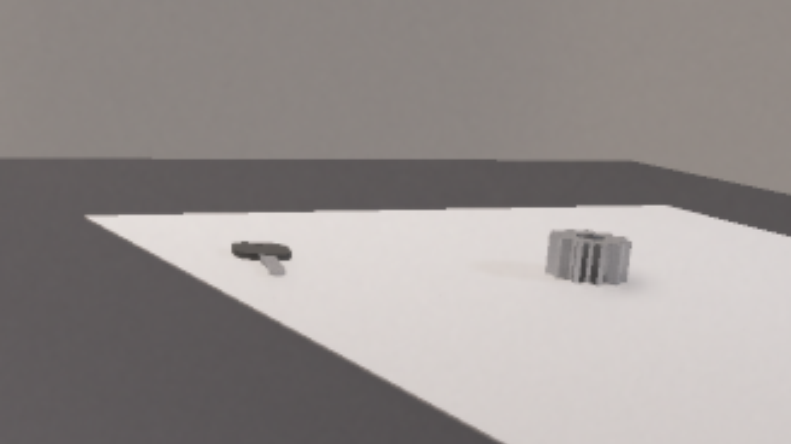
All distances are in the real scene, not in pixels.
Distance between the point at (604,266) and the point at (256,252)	15.3 cm
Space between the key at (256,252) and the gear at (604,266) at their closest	11.6 cm
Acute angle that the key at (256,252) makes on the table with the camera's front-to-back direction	15°
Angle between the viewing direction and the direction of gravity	80°
